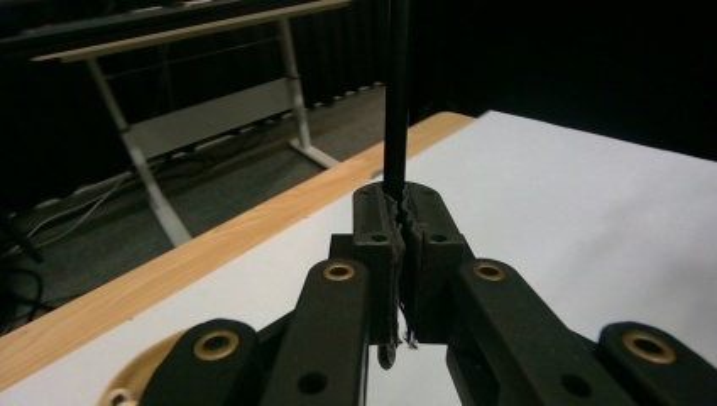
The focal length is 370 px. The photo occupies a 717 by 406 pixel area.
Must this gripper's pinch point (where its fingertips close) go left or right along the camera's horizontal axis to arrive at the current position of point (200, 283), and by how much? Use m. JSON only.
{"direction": "left", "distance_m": 0.164}

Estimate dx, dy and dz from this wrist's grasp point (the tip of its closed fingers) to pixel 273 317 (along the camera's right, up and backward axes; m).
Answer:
(-0.084, -0.091, -0.205)

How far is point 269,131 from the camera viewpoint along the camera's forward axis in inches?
90.95

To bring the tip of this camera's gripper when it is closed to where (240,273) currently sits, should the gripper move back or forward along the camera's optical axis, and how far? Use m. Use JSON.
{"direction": "forward", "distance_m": 0.252}

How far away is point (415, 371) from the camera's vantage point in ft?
0.87

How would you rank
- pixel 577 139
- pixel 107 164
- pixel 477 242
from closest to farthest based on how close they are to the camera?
pixel 477 242
pixel 577 139
pixel 107 164

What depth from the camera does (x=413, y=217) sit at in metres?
0.09

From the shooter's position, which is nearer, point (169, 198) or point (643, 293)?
point (643, 293)

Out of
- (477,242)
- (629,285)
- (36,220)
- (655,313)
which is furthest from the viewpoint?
(36,220)

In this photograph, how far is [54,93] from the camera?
5.312 ft

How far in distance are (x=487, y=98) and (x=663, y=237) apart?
95.2cm

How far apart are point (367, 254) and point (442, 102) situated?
144.0 cm

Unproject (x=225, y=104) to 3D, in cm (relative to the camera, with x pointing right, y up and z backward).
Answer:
(-60.3, 45.1, -166.3)

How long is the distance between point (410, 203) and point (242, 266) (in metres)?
0.31

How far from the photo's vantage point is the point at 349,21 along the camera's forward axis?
7.578 feet

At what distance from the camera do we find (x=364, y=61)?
8.324 ft

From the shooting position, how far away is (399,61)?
100 mm

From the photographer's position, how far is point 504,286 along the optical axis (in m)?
0.07

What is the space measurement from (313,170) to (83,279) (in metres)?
1.05

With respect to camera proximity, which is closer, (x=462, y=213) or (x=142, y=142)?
(x=462, y=213)

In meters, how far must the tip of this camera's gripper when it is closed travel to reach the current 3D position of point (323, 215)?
0.32

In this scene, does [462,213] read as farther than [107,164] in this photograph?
No

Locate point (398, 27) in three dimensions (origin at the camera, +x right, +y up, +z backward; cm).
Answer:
(1.1, 4.7, -9.8)

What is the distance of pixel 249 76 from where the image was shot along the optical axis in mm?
1853

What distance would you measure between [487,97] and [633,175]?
0.84m

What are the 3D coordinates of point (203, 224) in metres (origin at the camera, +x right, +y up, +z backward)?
(-0.663, -0.089, -1.570)

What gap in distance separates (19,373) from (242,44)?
1.72m
